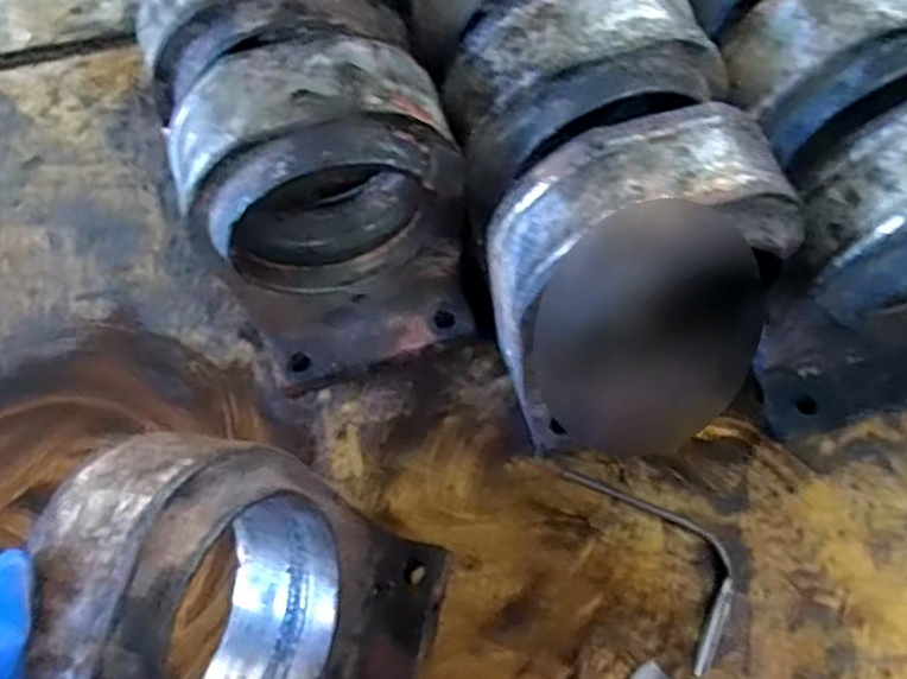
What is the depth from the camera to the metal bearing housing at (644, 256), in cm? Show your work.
Edges: (644, 116), (644, 454)
Actual span parallel to the image plane ≈ 27.7 cm
Apparent span = 454 - 116 = 338 px
Focal length ≈ 780 px
Depth = focal length × actual span / apparent span = 780 × 27.7 / 338 = 63.9 cm
